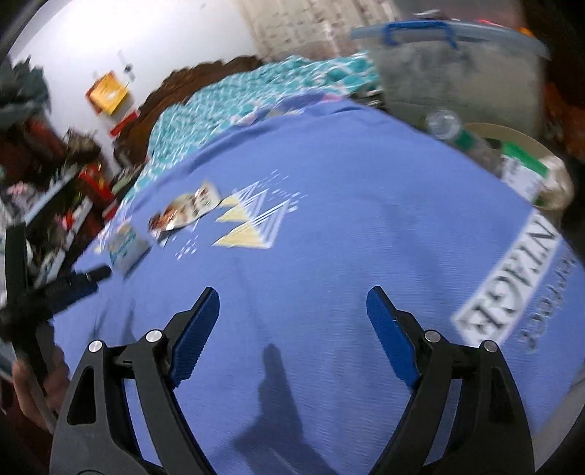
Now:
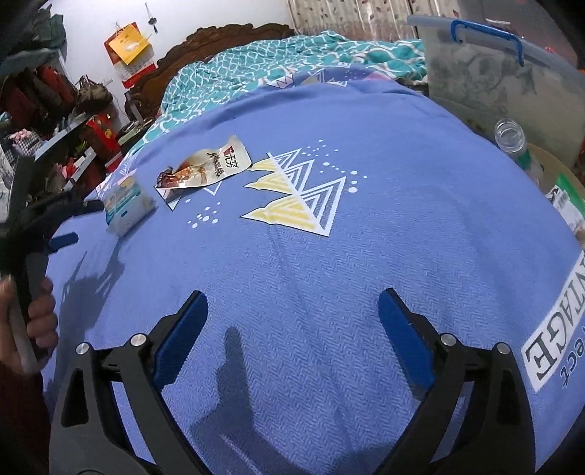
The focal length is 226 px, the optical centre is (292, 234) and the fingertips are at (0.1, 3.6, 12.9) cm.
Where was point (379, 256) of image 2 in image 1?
[310, 258]
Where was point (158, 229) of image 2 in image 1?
[153, 264]
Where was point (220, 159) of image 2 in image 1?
[197, 200]
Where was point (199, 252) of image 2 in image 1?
[183, 277]
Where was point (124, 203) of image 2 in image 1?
[123, 246]
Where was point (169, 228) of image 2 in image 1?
[161, 262]
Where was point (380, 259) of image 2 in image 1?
[311, 261]
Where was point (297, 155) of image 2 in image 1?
[255, 188]
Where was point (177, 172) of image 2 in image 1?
[164, 215]
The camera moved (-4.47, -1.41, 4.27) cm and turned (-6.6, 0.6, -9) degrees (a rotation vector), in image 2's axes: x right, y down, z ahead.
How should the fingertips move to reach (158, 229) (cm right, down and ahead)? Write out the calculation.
Match in image 1: (153, 264)
Lens distortion: too large to triangulate
Depth by eye: about 21.6 cm
Right of the camera: about -14.6 cm
Down from the camera: about -0.5 cm
Offset = (right, down, depth) - fingertips = (-14.6, -0.5, 21.6) - (0.1, 3.6, 12.9) = (-14.7, -4.1, 8.7) cm
If I closed now, would that point be between the fingertips? no
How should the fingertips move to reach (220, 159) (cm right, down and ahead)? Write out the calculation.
Match in image 1: (197, 200)
Lens distortion: too large to triangulate
Depth by eye: about 26.8 cm
Right of the camera: about -9.2 cm
Down from the camera: about -9.7 cm
Offset = (right, down, depth) - fingertips = (-9.2, -9.7, 26.8) - (0.1, 3.6, 12.9) = (-9.3, -13.3, 13.9) cm
If I closed now, would that point be between the fingertips? no
